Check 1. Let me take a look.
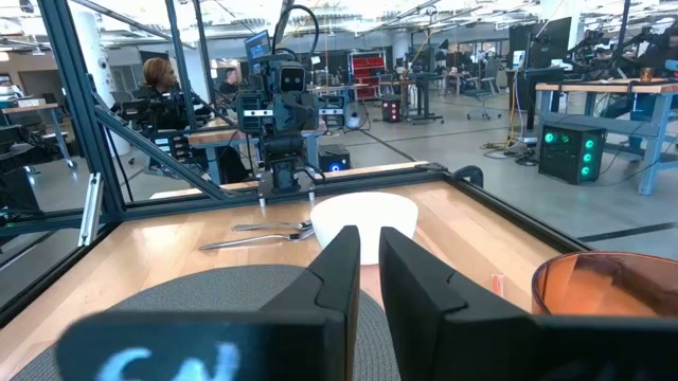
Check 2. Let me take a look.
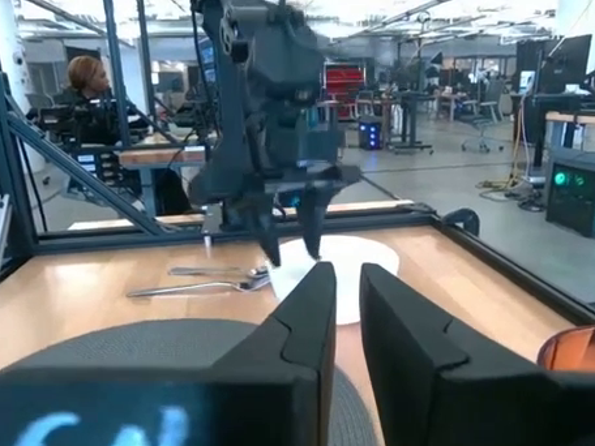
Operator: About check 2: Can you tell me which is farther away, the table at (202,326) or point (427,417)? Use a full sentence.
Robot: Comparing the table at (202,326) with point (427,417), the object at greater depth is the table at (202,326).
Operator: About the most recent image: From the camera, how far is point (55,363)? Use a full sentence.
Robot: The camera is separated from point (55,363) by 0.43 meters.
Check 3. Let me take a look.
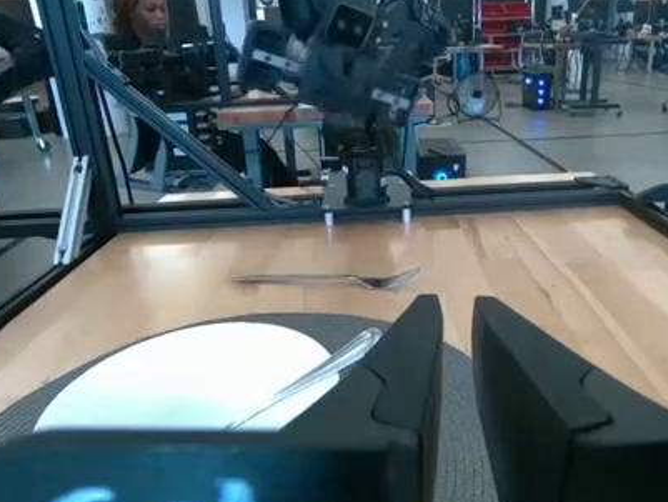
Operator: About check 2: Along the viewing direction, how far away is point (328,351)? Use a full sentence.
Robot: From the lens, point (328,351) is about 0.08 meters away.
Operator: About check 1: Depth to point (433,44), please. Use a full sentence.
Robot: The depth of point (433,44) is 4.76 meters.
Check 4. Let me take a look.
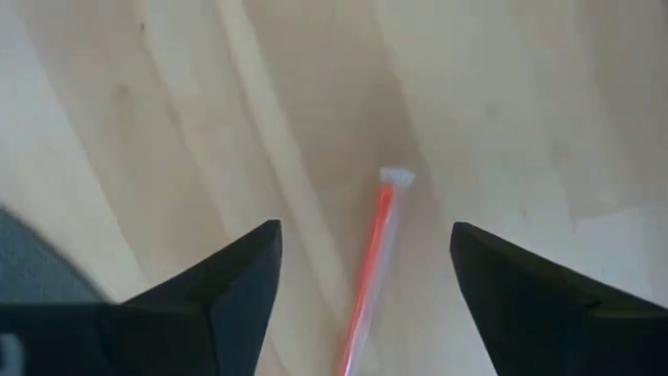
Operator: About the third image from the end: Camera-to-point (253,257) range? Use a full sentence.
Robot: The z-distance from the camera to point (253,257) is 0.69 meters.
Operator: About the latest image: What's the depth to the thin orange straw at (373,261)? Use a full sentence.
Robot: The estimated depth of the thin orange straw at (373,261) from the camera is 0.13 meters.
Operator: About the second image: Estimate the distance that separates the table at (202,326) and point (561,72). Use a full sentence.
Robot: In the real scene, the table at (202,326) and point (561,72) are separated by 4.14 meters, point to point.
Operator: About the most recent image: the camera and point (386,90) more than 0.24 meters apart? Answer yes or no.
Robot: No
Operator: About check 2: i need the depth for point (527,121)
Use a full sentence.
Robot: The distance from the camera to point (527,121) is 3.67 meters.
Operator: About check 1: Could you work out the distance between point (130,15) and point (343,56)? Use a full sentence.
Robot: Measured in 3D, the distance from point (130,15) to point (343,56) is 2.59 meters.
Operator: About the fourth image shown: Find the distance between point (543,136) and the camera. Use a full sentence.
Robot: Point (543,136) appears at a camera distance of 0.12 meters.
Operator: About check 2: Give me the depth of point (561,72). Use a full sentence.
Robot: The estimated depth of point (561,72) from the camera is 3.57 meters.
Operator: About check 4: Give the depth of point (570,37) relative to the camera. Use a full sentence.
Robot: Measured from the camera, point (570,37) is 0.12 meters away.
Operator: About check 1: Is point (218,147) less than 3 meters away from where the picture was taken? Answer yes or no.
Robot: Yes
